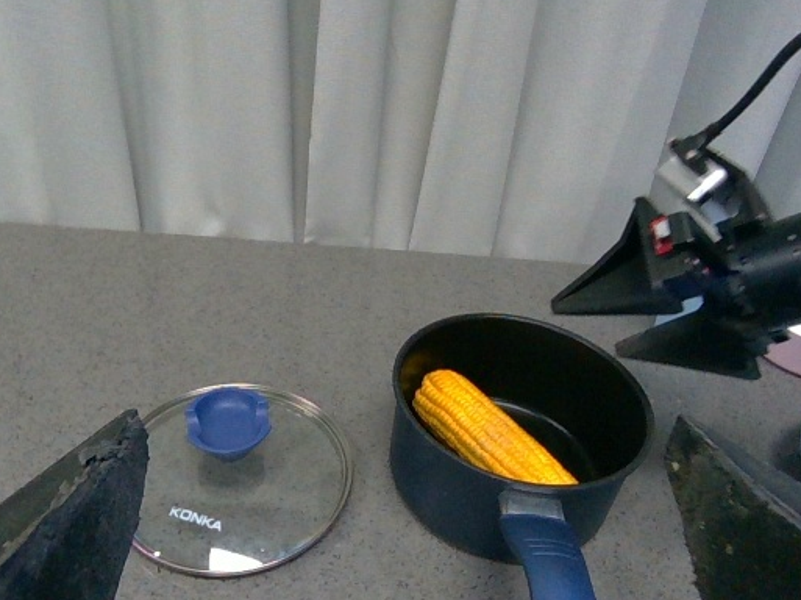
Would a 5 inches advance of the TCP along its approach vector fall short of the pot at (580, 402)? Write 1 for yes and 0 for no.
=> 1
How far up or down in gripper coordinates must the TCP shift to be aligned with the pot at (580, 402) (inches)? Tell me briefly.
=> Move 8.6 inches down.
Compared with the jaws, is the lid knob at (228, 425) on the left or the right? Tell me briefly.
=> The lid knob at (228, 425)? left.
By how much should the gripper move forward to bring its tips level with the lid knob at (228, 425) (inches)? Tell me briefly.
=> The lid knob at (228, 425) is 9.7 inches ahead.
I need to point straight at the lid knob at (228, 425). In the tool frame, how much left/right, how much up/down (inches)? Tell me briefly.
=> It's 3.4 inches to the left and 8.0 inches down.
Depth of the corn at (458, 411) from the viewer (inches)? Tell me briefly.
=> Its depth is about 17.0 inches.
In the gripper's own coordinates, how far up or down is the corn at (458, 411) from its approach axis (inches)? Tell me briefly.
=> It's 8.0 inches down in the gripper's frame.
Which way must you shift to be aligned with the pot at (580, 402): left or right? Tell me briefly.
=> I'm going with right.
